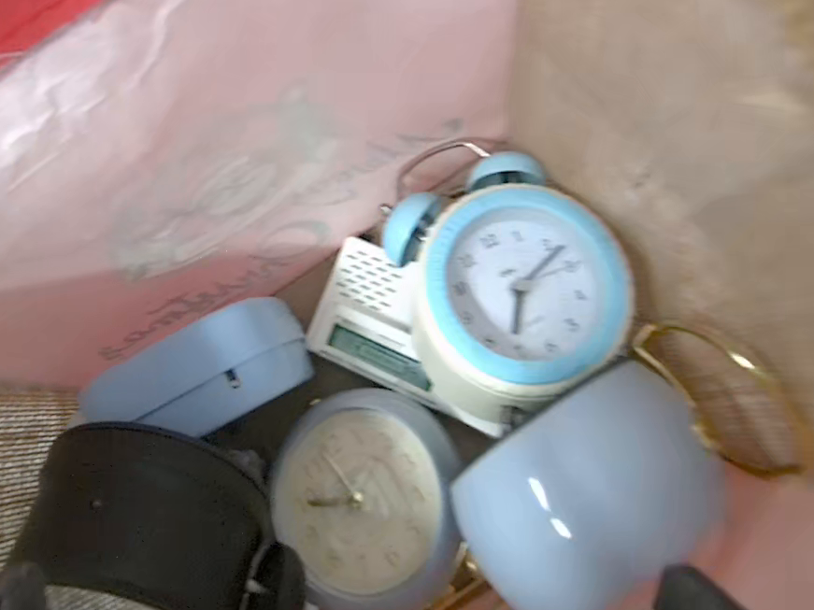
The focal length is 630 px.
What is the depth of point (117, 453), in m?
0.215
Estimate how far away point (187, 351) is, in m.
0.241
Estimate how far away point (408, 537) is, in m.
0.236
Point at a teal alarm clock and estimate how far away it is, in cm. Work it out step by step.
Location: (519, 276)
Endpoints: (410, 311), (605, 224)
Span in the image = √((605 − 410)² + (311 − 224)²) = 214 px
Actual span ≈ 7.9 cm
Distance from the camera = focal length × actual span / span in the image = 630 × 7.9 / 214 = 23.3 cm
